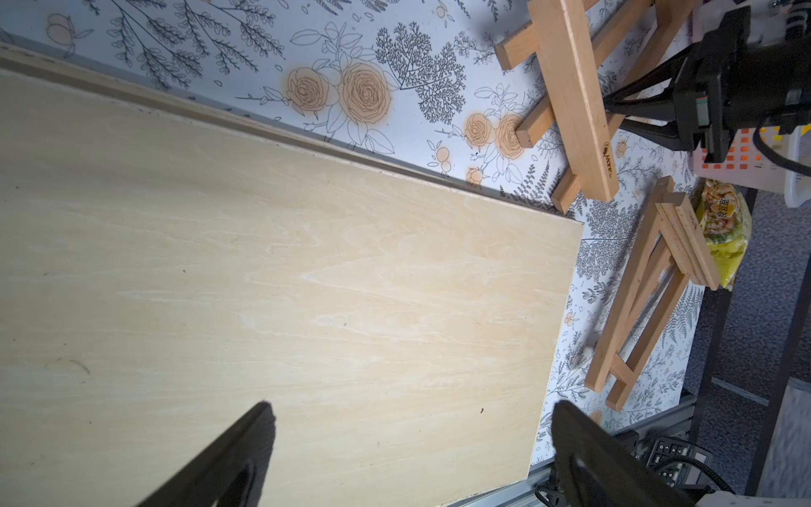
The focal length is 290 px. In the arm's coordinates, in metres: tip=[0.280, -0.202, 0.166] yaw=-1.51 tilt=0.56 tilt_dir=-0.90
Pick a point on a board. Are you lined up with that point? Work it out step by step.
Board: at (224, 270)
Where the gripper would land: (329, 297)
Offset right in the image ≈ -0.064 m
Offset up in the image ≈ 0.026 m
Image right, in the arm's axes = (cos(yaw), sin(yaw)) = (cos(-1.51), sin(-1.51)) = (0.061, -0.998)
Image up, in the arm's axes = (-sin(yaw), cos(yaw)) = (0.998, 0.061)
Move = offset right * image right + offset up * image up = -0.064 * (0.061, -0.998) + 0.026 * (0.998, 0.061) = (0.022, 0.065) m
New position = tip + move = (0.280, -0.202) + (0.022, 0.065) = (0.302, -0.137) m
Distance to move = sqrt(0.022^2 + 0.065^2) = 0.069 m
Lined up (within 0.02 m)? 0.069 >= 0.02, so no
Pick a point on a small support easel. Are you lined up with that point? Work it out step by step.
Small support easel: at (668, 215)
Where the gripper would land: (329, 297)
Offset right in the image ≈ 0.420 m
Offset up in the image ≈ 0.049 m
Image right, in the arm's axes = (cos(yaw), sin(yaw)) = (cos(-1.51), sin(-1.51)) = (0.061, -0.998)
Image up, in the arm's axes = (-sin(yaw), cos(yaw)) = (0.998, 0.061)
Move = offset right * image right + offset up * image up = 0.420 * (0.061, -0.998) + 0.049 * (0.998, 0.061) = (0.075, -0.416) m
New position = tip + move = (0.280, -0.202) + (0.075, -0.416) = (0.355, -0.618) m
Distance to move = sqrt(0.075^2 + (-0.416)^2) = 0.423 m
Lined up (within 0.02 m)? 0.423 >= 0.02, so no
